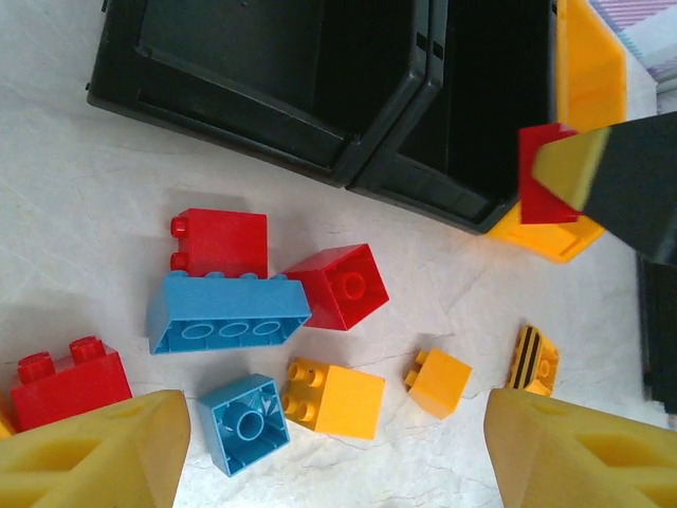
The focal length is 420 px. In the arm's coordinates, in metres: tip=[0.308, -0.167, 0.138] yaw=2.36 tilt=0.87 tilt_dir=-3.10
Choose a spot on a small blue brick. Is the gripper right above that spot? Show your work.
Small blue brick: at (243, 421)
Where the gripper would land: (168, 365)
Error right in the picture ≈ 0.029 m
Error up in the picture ≈ -0.026 m
Picture right, in the arm's axes = (cos(yaw), sin(yaw)) = (cos(2.36), sin(2.36)) = (-0.710, 0.704)
Picture up, in the arm's axes = (-sin(yaw), cos(yaw)) = (-0.704, -0.710)
Move = error right × picture right + error up × picture up = 0.029 × (-0.710, 0.704) + (-0.026) × (-0.704, -0.710) = (-0.002, 0.039) m
Goal = tip + move = (0.308, -0.167) + (-0.002, 0.039) = (0.306, -0.128) m
Length of the move = √((-0.002)² + 0.039²) = 0.039 m
Lined up (within 0.02 m)? 0.039 ≥ 0.02, so no
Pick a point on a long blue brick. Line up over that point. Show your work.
Long blue brick: at (225, 313)
Where the gripper would land: (168, 365)
Error right in the picture ≈ 0.011 m
Error up in the picture ≈ 0.022 m
Picture right, in the arm's axes = (cos(yaw), sin(yaw)) = (cos(2.36), sin(2.36)) = (-0.710, 0.704)
Picture up, in the arm's axes = (-sin(yaw), cos(yaw)) = (-0.704, -0.710)
Move = error right × picture right + error up × picture up = 0.011 × (-0.710, 0.704) + 0.022 × (-0.704, -0.710) = (-0.023, -0.008) m
Goal = tip + move = (0.308, -0.167) + (-0.023, -0.008) = (0.285, -0.175) m
Length of the move = √((-0.023)² + (-0.008)²) = 0.024 m
Lined up before moving (within 0.02 m)? 0.024 ≥ 0.02, so no
